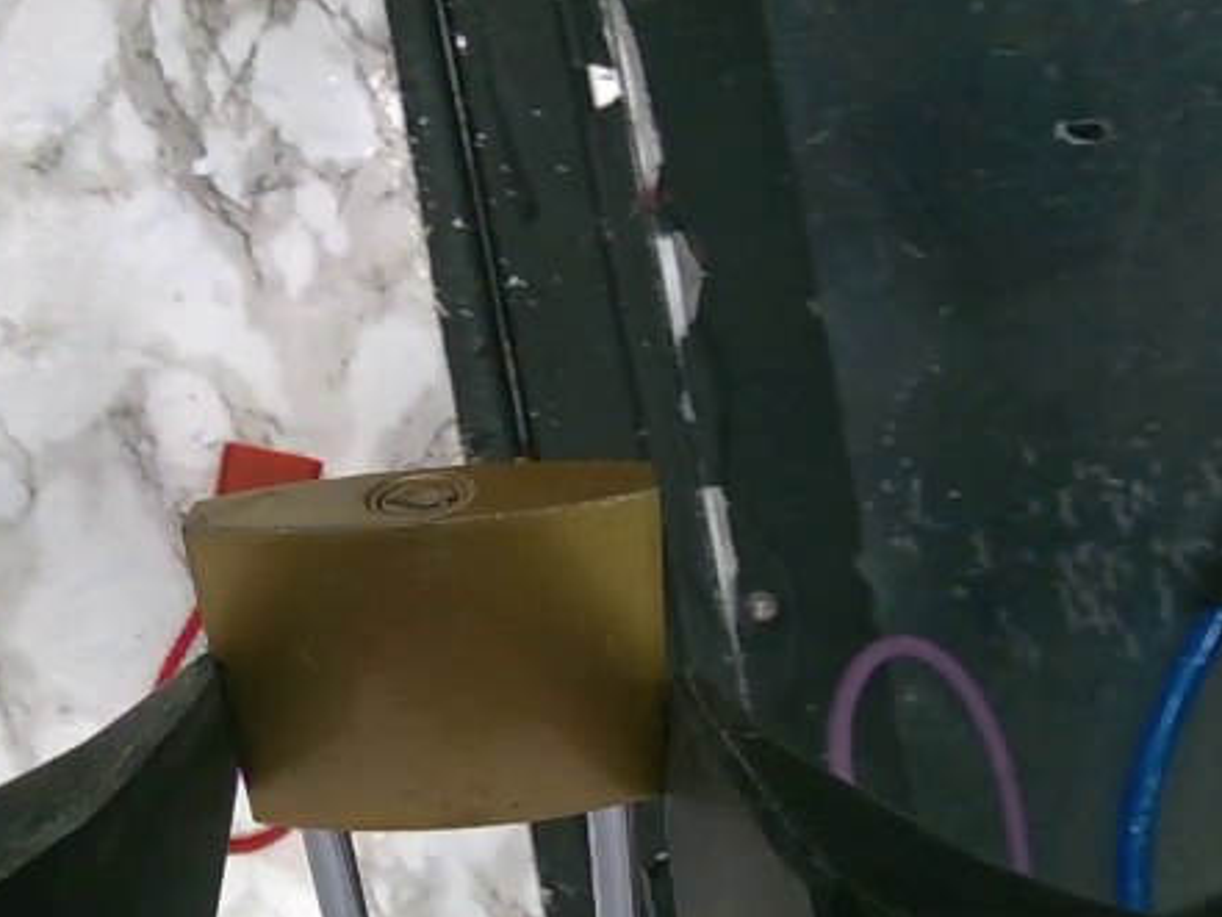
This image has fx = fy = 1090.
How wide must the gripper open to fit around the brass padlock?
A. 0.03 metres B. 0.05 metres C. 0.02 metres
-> B. 0.05 metres
